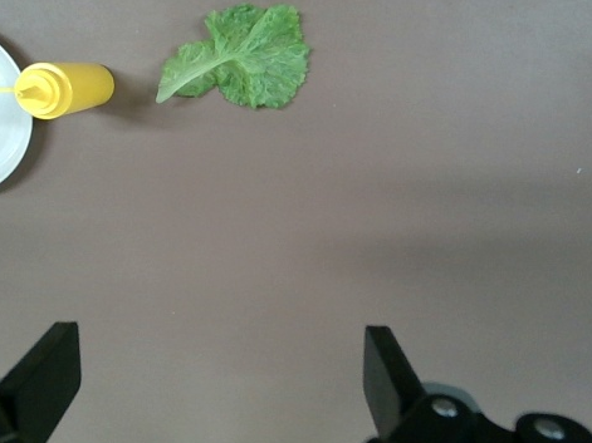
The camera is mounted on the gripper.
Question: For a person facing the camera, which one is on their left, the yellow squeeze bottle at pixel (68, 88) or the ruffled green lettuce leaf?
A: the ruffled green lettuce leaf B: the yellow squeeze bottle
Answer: A

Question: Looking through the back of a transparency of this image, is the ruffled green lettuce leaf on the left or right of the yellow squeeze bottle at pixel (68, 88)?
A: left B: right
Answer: A

